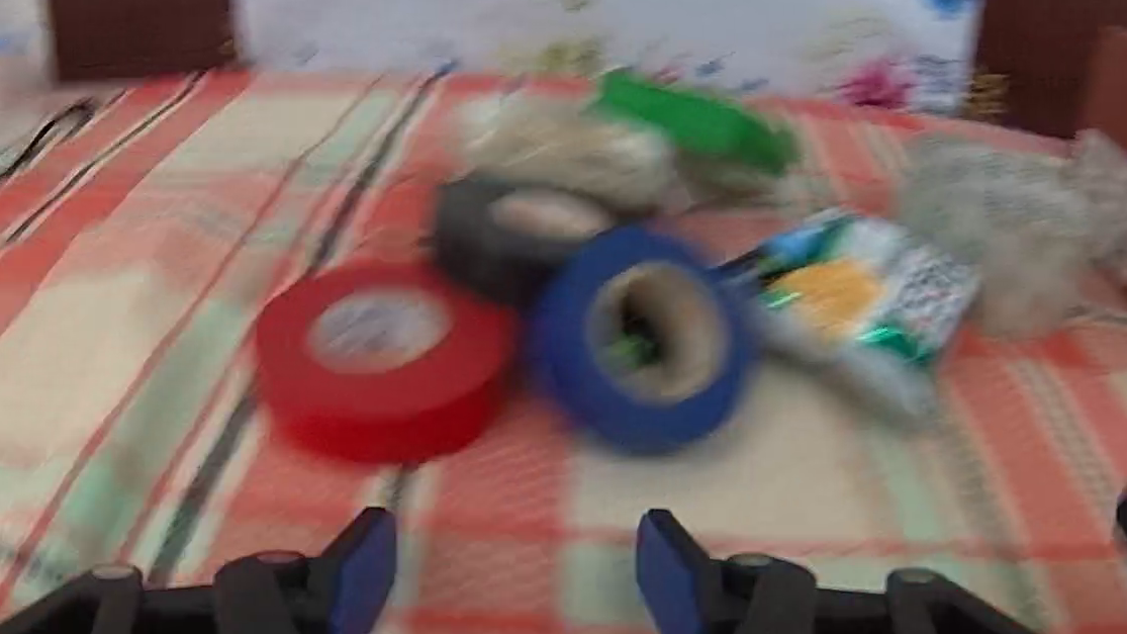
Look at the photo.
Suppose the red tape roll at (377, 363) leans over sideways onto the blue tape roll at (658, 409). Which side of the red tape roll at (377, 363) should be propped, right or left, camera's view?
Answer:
Right.
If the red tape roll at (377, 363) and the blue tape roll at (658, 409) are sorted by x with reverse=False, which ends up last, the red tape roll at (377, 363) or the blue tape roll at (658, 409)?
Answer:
The blue tape roll.
